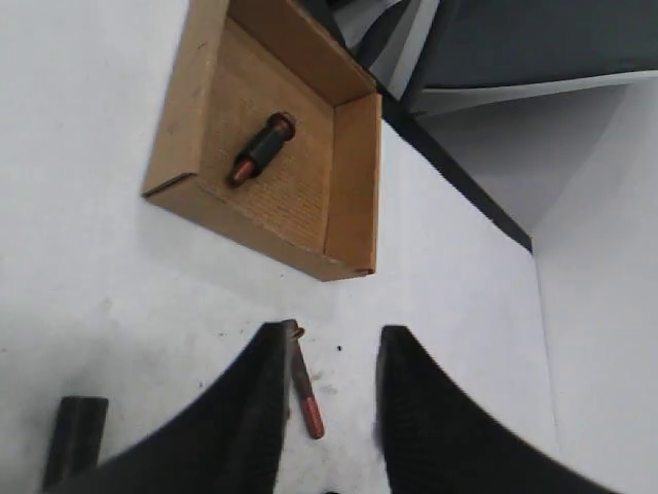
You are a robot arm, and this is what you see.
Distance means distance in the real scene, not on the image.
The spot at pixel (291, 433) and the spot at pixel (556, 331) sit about 53.5 cm from each other.
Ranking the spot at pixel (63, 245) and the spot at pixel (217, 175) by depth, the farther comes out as the spot at pixel (217, 175).
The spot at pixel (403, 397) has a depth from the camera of 9.1 cm.
